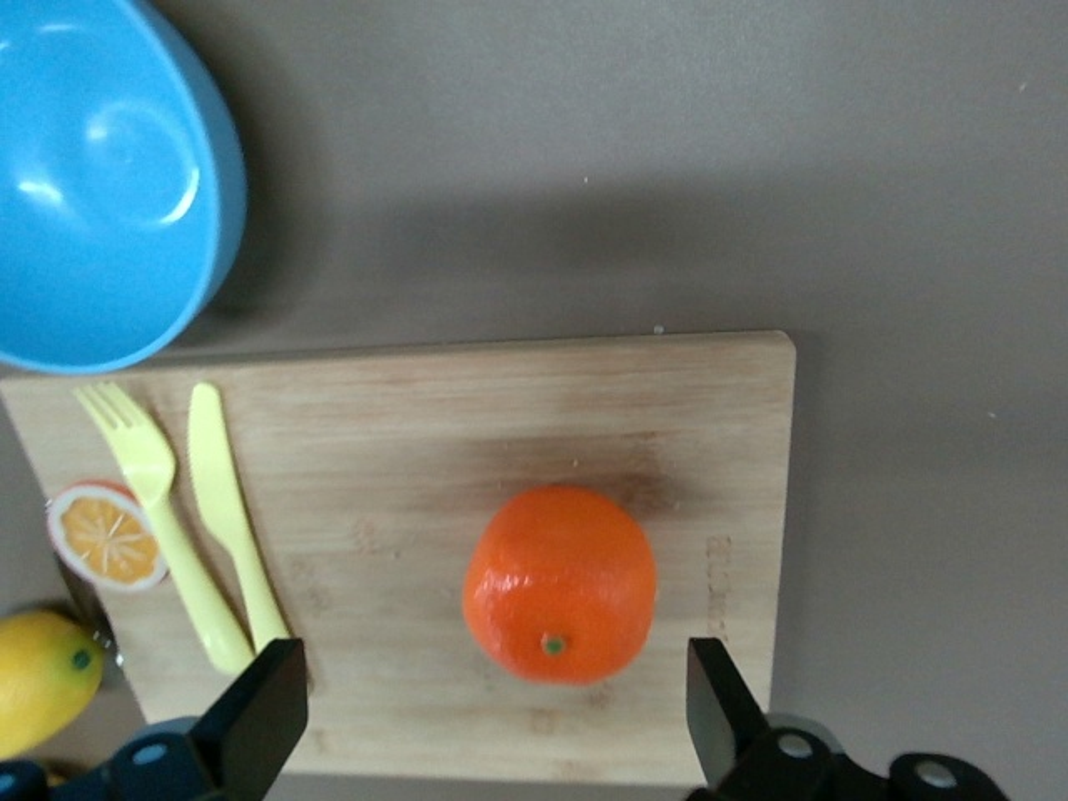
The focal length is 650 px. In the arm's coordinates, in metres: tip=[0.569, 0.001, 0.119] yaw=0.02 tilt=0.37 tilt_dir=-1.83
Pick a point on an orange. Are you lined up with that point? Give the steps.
Orange: at (561, 574)
Where the gripper would land: (540, 448)
Offset right in the picture ≈ 0.013 m
Offset up in the picture ≈ -0.019 m
Picture right, in the arm's axes = (cos(yaw), sin(yaw)) = (cos(0.02), sin(0.02)) = (1.000, 0.020)
Picture up, in the arm's axes = (-sin(yaw), cos(yaw)) = (-0.020, 1.000)
Move = offset right · picture right + offset up · picture up = 0.013 · (1.000, 0.020) + (-0.019) · (-0.020, 1.000) = (0.013, -0.019) m
New position = tip + move = (0.569, 0.001) + (0.013, -0.019) = (0.582, -0.018) m
Length of the move = √(0.013² + (-0.019)²) = 0.023 m
Lined up (within 0.02 m)? 0.023 ≥ 0.02, so no
